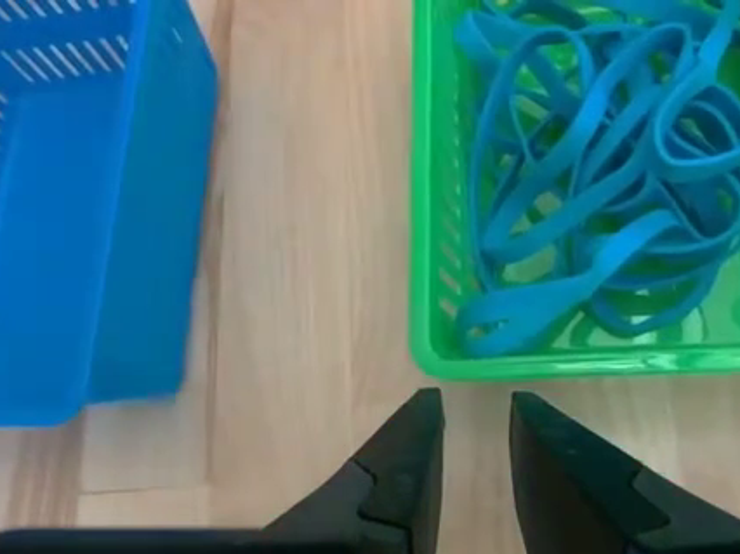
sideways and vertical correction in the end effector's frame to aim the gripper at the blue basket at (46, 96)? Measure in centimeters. You'd move 16.4 cm left and 5.9 cm up.
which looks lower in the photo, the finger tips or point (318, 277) In the photo, the finger tips appear lower than point (318, 277).
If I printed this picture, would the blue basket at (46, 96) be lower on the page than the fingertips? No.
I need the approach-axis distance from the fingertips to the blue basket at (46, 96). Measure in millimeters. 145 mm along the approach axis.
